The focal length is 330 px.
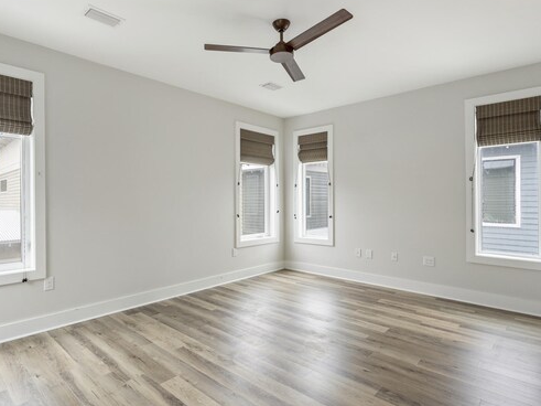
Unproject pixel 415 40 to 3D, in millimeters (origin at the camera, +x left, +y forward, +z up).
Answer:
(-1313, 3129, 1487)

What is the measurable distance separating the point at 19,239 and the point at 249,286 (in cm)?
283

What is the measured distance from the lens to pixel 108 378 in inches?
85.9

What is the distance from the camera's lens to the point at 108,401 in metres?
1.95

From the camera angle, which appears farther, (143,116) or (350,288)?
(350,288)

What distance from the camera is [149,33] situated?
110 inches

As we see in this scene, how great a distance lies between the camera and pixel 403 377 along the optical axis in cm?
235

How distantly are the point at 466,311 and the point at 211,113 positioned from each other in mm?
3944

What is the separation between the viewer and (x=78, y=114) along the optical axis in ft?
10.4

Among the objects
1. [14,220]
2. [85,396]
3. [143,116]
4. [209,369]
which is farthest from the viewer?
[143,116]

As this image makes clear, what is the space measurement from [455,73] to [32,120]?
14.9ft

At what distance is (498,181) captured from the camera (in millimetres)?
4080

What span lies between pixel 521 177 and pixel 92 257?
4786 mm

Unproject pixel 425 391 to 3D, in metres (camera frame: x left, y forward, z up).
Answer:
(-0.98, 2.20, -1.20)

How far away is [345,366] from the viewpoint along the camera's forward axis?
2469 millimetres

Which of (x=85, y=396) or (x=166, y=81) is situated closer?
(x=85, y=396)

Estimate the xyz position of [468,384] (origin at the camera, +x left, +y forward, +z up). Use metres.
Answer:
(-1.30, 2.30, -1.20)

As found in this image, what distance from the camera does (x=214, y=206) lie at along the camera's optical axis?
4640mm

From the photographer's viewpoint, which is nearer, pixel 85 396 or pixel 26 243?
pixel 85 396

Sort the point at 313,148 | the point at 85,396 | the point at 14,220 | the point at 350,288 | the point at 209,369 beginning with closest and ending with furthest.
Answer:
the point at 85,396 → the point at 209,369 → the point at 14,220 → the point at 350,288 → the point at 313,148

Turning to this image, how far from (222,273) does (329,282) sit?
1577 millimetres

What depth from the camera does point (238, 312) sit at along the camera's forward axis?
11.7 feet

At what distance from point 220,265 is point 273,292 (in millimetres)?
908
